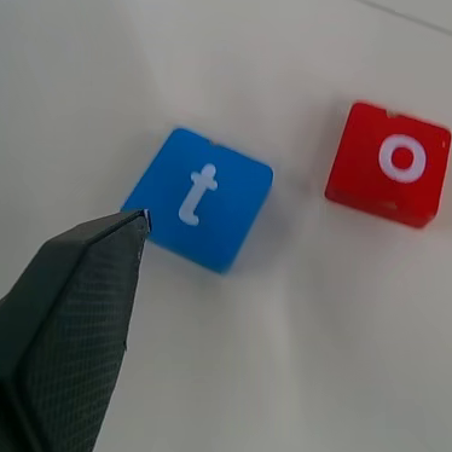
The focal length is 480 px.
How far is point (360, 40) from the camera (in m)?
0.199
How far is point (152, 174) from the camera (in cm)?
15.1
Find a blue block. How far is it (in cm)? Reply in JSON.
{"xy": [203, 191], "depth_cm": 14.9}
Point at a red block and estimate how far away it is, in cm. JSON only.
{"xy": [388, 171], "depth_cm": 15.7}
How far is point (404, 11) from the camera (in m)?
0.209
